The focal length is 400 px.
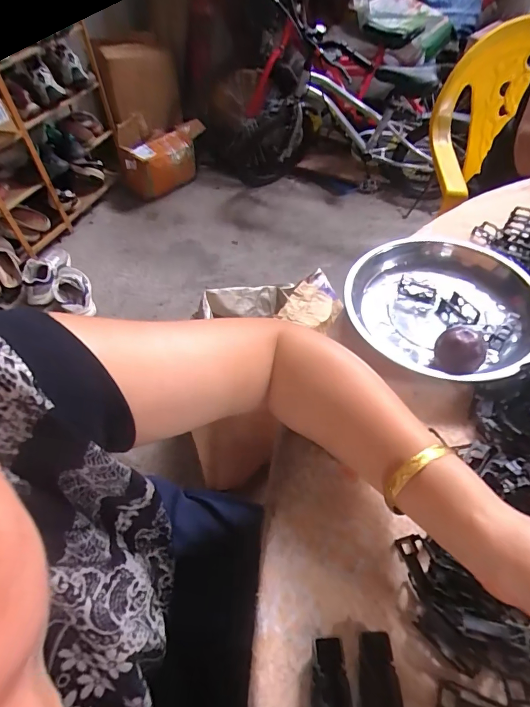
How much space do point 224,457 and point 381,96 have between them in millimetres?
1605

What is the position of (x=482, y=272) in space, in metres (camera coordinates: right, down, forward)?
(0.221, -0.082, 0.406)

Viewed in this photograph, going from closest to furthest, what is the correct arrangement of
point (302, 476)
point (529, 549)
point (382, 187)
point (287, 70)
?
point (529, 549), point (302, 476), point (287, 70), point (382, 187)

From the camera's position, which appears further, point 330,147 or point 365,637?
point 330,147

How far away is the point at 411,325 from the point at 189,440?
2.459 feet

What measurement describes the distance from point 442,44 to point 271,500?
2613mm

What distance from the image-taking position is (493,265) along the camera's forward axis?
15.62 inches

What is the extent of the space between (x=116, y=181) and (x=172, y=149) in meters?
0.262

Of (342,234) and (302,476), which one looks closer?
(302,476)

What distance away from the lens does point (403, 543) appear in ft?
0.955

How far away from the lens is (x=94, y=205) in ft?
5.348

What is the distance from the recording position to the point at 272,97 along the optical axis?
5.210 feet

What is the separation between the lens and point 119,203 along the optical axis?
5.234 ft

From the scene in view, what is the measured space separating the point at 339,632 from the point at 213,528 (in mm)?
184

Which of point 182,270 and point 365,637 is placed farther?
point 182,270

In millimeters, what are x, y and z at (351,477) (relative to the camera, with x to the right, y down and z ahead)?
(69, 100, 321)

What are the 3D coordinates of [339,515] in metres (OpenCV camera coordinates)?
(0.057, 0.124, 0.307)

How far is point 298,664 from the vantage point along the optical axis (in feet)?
0.837

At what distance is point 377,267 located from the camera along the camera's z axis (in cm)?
45.1

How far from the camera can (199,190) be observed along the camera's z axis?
166.1cm

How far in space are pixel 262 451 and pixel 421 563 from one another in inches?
29.03

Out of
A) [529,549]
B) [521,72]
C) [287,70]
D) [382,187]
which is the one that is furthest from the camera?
[382,187]

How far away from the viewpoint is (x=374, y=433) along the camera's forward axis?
270 mm
